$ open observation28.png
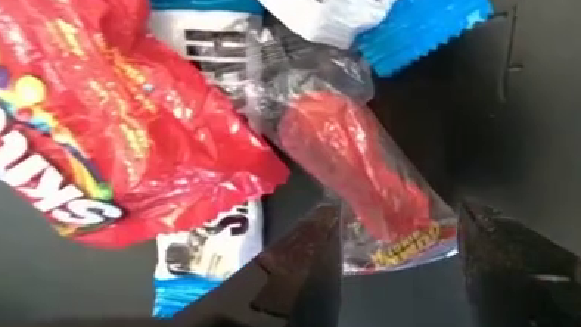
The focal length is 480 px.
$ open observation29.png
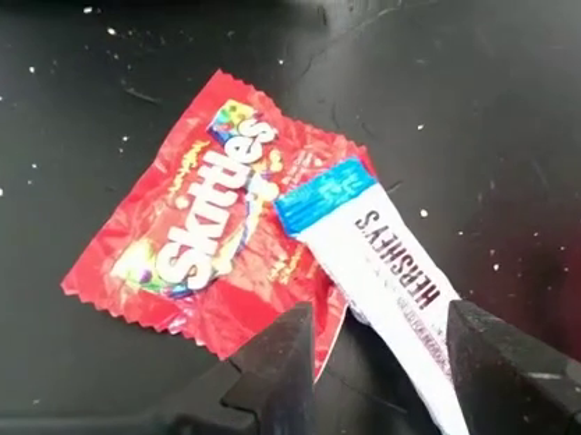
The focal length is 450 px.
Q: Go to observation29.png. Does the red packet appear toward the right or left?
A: left
